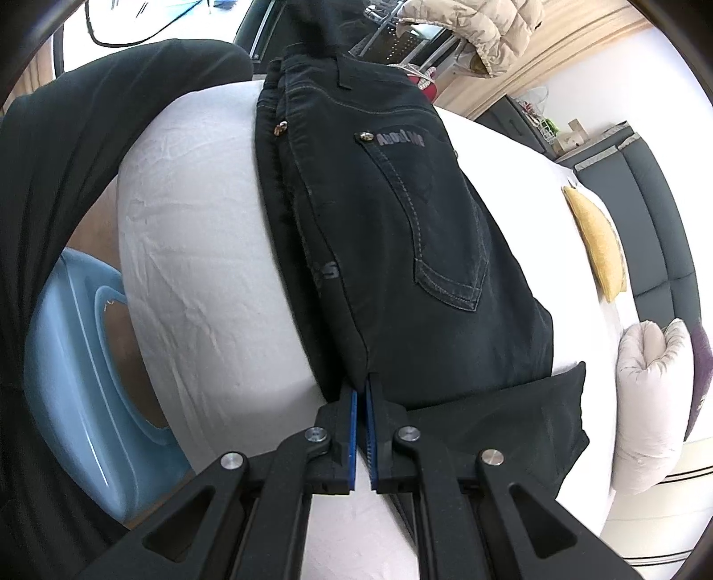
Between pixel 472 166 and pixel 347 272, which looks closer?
pixel 347 272

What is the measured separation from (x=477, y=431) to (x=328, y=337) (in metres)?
0.125

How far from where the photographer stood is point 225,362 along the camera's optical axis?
0.123 meters

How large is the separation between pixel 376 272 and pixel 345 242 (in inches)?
0.93

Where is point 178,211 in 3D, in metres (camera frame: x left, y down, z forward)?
(0.104, -0.056, 0.130)

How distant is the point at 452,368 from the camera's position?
165 mm

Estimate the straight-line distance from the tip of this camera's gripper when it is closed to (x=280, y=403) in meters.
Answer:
0.042

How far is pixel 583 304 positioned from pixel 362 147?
55.7cm

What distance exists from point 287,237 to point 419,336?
3.83 inches

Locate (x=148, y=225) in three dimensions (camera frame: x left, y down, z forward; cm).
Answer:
(12.1, -4.7, 12.1)

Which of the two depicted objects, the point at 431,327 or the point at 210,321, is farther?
the point at 431,327

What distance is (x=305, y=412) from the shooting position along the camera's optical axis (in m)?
0.135

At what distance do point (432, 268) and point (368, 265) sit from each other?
45 mm

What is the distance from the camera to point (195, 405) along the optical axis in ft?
0.365

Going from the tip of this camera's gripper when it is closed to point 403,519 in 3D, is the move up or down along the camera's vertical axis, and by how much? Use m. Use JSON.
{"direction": "down", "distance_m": 0.101}

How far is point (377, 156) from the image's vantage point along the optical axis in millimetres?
175

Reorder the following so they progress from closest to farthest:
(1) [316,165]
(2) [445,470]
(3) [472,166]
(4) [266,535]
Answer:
(4) [266,535] → (2) [445,470] → (1) [316,165] → (3) [472,166]

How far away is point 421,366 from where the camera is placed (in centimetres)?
15.8

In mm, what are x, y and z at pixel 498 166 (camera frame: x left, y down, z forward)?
(-223, -219, 348)

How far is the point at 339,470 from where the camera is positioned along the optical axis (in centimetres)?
6.8

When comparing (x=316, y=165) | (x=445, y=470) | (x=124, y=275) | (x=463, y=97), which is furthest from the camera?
(x=463, y=97)

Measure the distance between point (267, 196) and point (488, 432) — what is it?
22.2 cm

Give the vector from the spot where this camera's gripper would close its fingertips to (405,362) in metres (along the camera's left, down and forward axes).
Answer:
(-0.027, -0.004, 0.025)

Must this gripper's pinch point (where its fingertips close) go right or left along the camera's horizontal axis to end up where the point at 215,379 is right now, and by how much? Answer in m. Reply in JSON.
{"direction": "left", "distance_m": 0.070}

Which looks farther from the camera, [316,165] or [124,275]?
[316,165]

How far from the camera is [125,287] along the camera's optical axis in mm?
112

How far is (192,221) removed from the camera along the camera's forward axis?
0.432 feet
